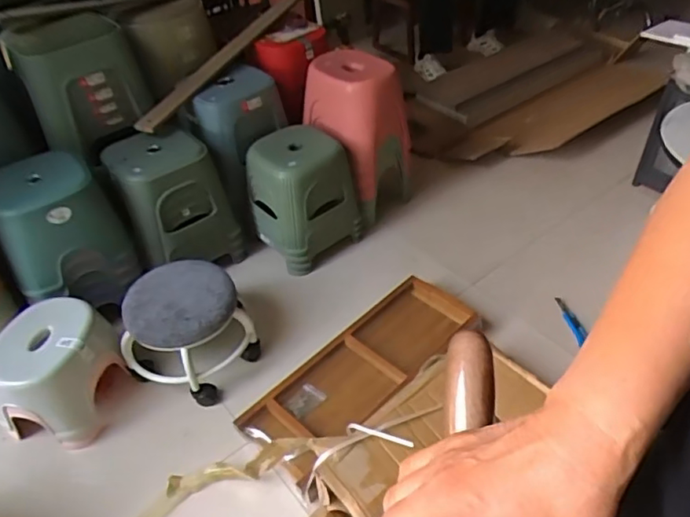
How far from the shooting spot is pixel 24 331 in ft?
4.444

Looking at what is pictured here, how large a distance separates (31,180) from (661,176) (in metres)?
2.089

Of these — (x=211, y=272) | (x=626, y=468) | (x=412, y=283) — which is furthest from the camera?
(x=412, y=283)

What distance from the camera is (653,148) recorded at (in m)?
2.137

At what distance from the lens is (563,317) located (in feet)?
5.491

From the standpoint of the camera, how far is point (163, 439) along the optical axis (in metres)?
1.364

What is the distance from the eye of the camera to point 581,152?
232.2 centimetres

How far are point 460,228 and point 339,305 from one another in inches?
23.15

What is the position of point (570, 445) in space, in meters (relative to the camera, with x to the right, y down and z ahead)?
(0.104, 0.086, 0.262)

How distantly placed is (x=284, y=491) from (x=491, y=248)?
1203 mm

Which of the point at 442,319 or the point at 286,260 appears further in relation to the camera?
the point at 286,260

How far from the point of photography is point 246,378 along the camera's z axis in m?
1.553

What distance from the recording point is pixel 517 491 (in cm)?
25.8

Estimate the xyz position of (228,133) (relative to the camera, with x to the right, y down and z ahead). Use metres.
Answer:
(-0.355, -0.381, 1.735)

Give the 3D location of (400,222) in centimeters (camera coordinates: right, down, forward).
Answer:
(19.7, -12.7, 202.8)

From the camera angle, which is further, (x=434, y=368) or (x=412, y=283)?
(x=412, y=283)

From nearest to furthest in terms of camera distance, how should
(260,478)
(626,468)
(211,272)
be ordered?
1. (626,468)
2. (260,478)
3. (211,272)

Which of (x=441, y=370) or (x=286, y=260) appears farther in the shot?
(x=286, y=260)

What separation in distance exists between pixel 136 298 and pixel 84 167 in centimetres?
35.8

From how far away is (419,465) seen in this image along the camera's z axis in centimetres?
31.7

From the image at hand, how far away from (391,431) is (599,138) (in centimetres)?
169.2

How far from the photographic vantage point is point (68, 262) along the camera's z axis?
4.923ft

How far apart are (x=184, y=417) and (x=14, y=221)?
623 mm
